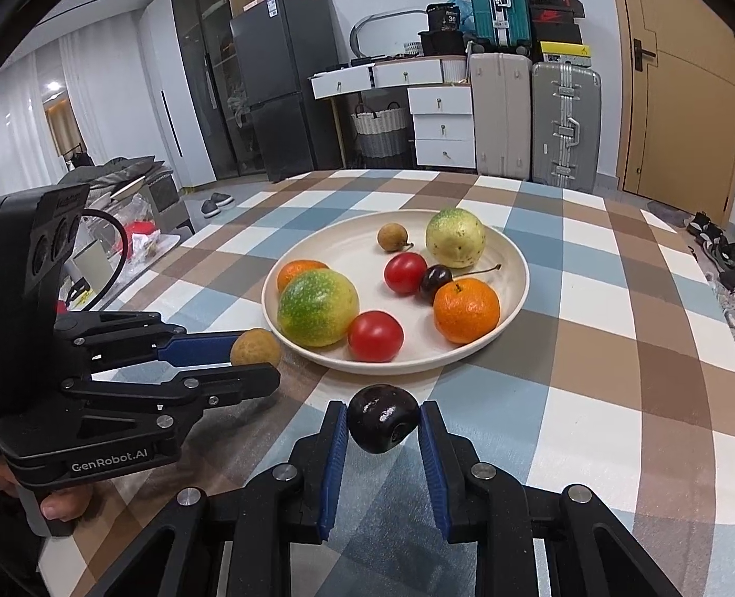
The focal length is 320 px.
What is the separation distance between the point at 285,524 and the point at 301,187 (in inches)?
23.63

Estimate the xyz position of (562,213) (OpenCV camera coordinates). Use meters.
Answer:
(0.265, -0.125, 0.377)

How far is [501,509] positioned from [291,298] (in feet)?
0.596

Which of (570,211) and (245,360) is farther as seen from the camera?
(570,211)

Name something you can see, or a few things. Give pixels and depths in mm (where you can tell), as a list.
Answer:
- dark cherry (382, 424): 117 mm
- plate (514, 296)

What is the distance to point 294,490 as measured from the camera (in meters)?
0.070

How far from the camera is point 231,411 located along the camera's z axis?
0.675ft

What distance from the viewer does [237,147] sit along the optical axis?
2752 mm

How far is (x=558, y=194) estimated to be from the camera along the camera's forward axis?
42.7 cm

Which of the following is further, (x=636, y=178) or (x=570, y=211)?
(x=636, y=178)

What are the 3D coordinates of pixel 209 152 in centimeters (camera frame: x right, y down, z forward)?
(-171.0, -162.1, 293.8)

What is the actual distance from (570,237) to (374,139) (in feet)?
6.553

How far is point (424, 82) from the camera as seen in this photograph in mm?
1639

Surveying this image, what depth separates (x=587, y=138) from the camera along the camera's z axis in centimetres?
128.7

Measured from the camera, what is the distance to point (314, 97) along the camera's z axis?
204.5 centimetres

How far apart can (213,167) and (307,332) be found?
141.31 inches

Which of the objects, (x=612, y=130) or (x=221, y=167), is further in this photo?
(x=221, y=167)

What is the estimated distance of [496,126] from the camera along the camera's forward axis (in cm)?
159.1
